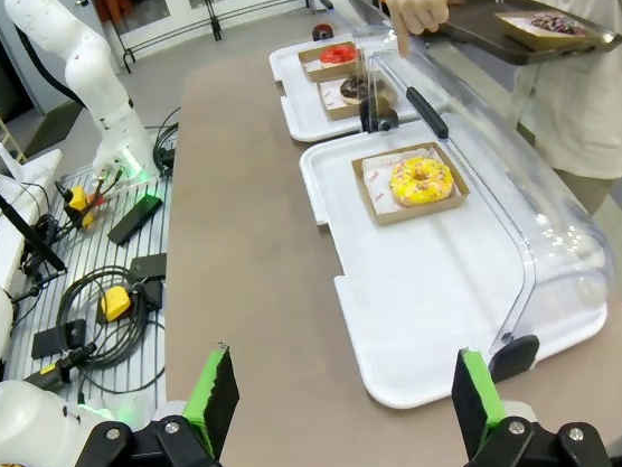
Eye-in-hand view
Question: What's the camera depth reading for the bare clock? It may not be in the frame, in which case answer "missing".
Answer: missing

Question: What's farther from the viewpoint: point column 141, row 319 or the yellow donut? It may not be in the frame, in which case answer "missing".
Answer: point column 141, row 319

